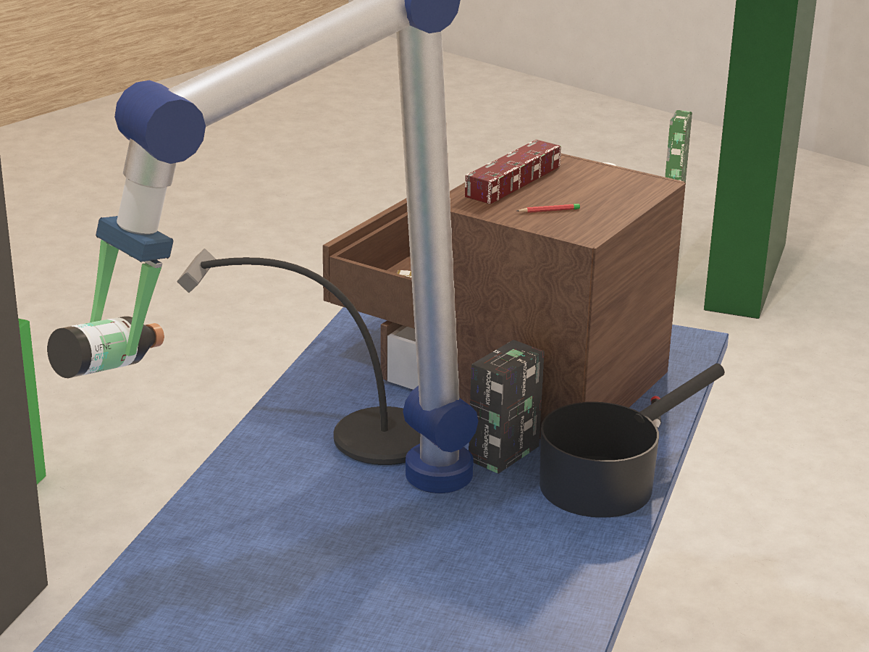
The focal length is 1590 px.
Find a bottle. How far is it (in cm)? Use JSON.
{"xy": [98, 346], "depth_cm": 188.0}
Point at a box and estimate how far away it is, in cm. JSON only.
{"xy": [506, 405], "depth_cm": 231.9}
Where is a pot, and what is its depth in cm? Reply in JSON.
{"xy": [606, 442], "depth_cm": 239.0}
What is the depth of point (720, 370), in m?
2.41
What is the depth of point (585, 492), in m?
2.25
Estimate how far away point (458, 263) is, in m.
2.41
